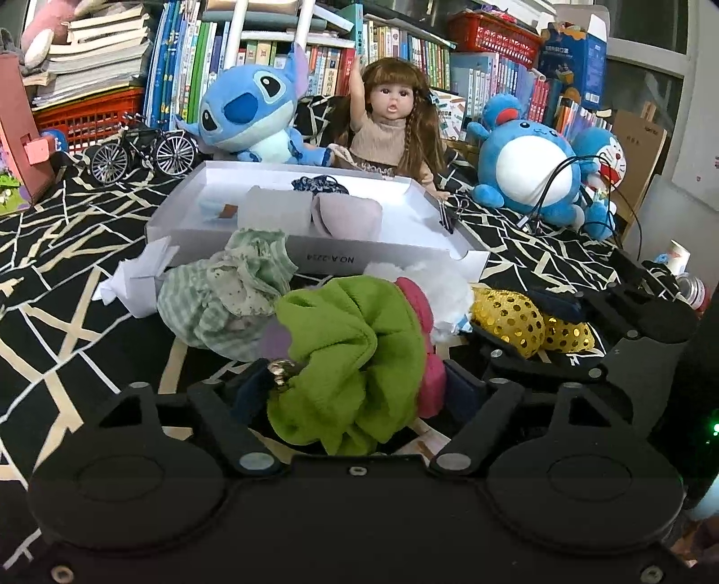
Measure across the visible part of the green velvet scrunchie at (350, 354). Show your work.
Real span: about 5.2 cm
Edge pixels: (291, 359), (424, 372)
Span in pixels = sqrt((424 - 291)^2 + (372 - 359)^2) = 134 px
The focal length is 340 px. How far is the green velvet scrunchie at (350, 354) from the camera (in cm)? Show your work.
Distance from the camera = focal length * real span / span in pixels = 340 * 5.2 / 134 = 13.2 cm
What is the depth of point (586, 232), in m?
0.576
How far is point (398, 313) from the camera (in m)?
0.136
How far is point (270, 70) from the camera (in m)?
0.389
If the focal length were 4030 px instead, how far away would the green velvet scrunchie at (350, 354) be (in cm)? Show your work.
Distance from the camera = focal length * real span / span in pixels = 4030 * 5.2 / 134 = 156.4 cm
